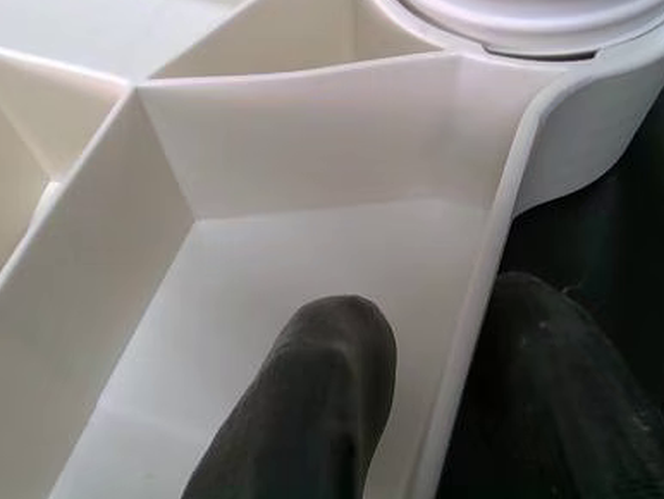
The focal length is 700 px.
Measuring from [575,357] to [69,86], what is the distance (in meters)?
0.091

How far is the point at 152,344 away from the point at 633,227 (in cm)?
9.0

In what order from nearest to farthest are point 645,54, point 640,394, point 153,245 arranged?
point 640,394 < point 645,54 < point 153,245

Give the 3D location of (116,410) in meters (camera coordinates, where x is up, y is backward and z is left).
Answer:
(-0.029, -0.124, 0.038)

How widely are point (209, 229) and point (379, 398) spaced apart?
7.2cm

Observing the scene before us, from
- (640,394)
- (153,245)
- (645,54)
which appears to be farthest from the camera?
(153,245)

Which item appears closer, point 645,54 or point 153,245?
point 645,54

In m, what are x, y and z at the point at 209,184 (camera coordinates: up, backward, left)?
(0.012, -0.131, 0.023)

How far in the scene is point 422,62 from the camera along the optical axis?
10.2 centimetres

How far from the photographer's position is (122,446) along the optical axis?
120mm

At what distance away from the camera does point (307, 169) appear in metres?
0.124

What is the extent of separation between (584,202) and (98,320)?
0.088m

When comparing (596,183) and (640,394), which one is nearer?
(640,394)

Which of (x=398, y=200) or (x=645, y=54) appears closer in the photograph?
(x=645, y=54)

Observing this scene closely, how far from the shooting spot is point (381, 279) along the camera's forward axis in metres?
0.128

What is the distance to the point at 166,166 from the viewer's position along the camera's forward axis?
5.01 inches

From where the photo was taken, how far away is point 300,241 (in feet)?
0.446

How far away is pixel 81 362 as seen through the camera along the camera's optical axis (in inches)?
4.47

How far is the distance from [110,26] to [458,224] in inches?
3.93

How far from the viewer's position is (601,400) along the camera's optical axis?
0.065 metres

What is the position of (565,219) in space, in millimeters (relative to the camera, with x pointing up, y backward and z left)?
(5, -126, -43)

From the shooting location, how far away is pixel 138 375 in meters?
0.127

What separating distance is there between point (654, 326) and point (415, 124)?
0.051 meters
